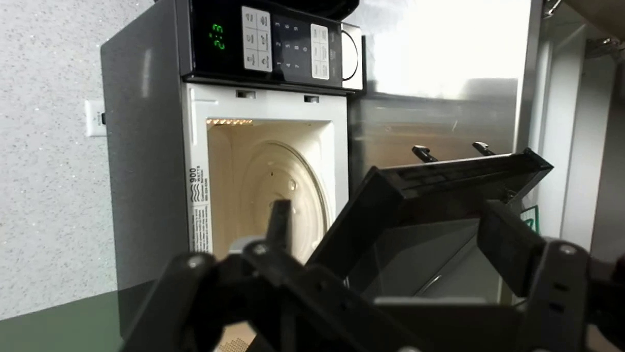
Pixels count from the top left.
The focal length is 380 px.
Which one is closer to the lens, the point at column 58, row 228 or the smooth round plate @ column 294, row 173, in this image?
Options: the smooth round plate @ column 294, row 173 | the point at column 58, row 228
the smooth round plate @ column 294, row 173
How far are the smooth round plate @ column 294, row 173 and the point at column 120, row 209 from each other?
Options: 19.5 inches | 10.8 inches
10.8 inches
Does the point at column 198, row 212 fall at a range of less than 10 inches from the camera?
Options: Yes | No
No
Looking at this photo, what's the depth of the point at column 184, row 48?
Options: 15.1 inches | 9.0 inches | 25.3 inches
15.1 inches
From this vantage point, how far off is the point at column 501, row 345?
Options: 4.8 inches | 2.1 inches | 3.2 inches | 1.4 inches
3.2 inches
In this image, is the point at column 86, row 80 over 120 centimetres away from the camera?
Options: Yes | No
No
